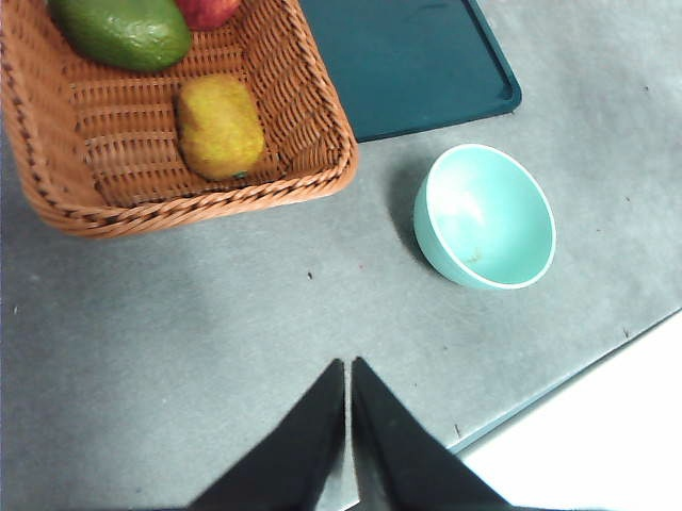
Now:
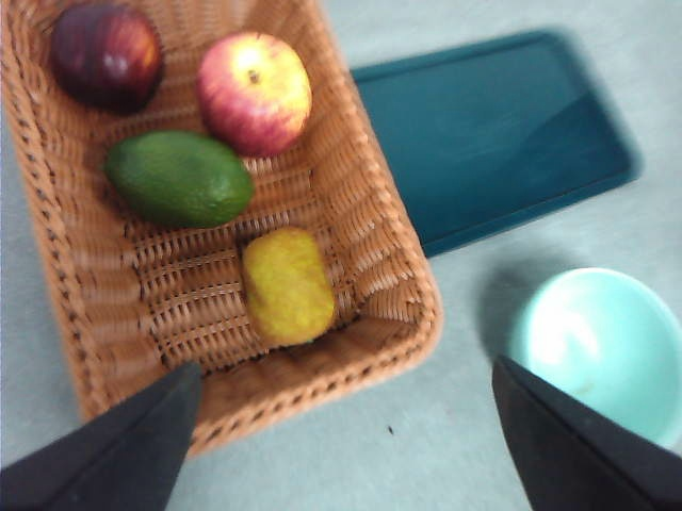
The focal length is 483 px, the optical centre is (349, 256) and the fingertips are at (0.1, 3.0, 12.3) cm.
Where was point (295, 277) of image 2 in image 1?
[229, 107]
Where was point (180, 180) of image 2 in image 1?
[124, 8]
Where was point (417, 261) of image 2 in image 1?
[337, 112]
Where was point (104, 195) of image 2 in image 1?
[46, 34]
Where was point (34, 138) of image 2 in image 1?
out of view
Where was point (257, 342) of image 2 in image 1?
[189, 182]
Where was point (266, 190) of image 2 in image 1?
[202, 61]
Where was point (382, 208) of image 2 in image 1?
[307, 69]
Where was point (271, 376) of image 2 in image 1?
[203, 194]
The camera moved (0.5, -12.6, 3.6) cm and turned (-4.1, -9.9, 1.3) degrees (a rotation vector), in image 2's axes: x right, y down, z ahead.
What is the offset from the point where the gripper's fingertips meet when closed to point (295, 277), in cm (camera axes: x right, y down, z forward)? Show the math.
Same point in image 1: (229, 107)
Lens distortion: small
With the camera's turn undone = (229, 107) rotated by (4.1, 9.9, -1.3) degrees = (309, 75)
Shift in y = 75 - 277 = -202 px
Pixels from centre = 75 - 256 = -181 px
Depth = (focal length * move down - pixels from centre * move ahead) / shift = (483 * (-12.6) - (-181) * 3.6) / (-202) = (-6085.8 - (-651.6)) / (-202) = -5434.2 / (-202) = 26.9 cm
Right of the camera = (x - centre x) * depth / focal length = (295 - 349) * 26.9 / 483 = -3.0 cm
Down from the camera = (y - centre y) * depth / focal length = (277 - 256) * 26.9 / 483 = 1.2 cm
From the fingertips = (right, down, depth) - fingertips = (-3.0, 1.2, 26.9) - (0.1, 3.0, 12.3) = (-3.1, -1.8, 14.6) cm
Between the fingers? no
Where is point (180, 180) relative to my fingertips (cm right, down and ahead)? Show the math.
Same point in image 1: (124, 8)
Lens distortion: small
With the camera's turn undone = (124, 8) rotated by (4.1, 9.9, -1.3) degrees = (207, -15)
Shift in y = -15 - 180 = -195 px
Pixels from centre = -15 - 256 = -271 px
Depth = (focal length * move down - pixels from centre * move ahead) / shift = (483 * (-12.6) - (-271) * 3.6) / (-195) = (-6085.8 - (-975.6)) / (-195) = -5110.2 / (-195) = 26.2 cm
Right of the camera = (x - centre x) * depth / focal length = (180 - 349) * 26.2 / 483 = -9.2 cm
Down from the camera = (y - centre y) * depth / focal length = (180 - 256) * 26.2 / 483 = -4.1 cm
From the fingertips = (right, down, depth) - fingertips = (-9.2, -4.1, 26.2) - (0.1, 3.0, 12.3) = (-9.3, -7.1, 13.9) cm
Between the fingers? no
